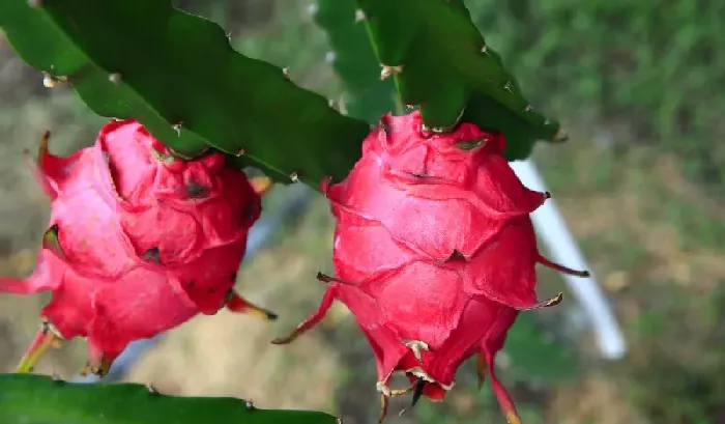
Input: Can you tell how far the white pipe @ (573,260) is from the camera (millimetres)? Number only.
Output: 870
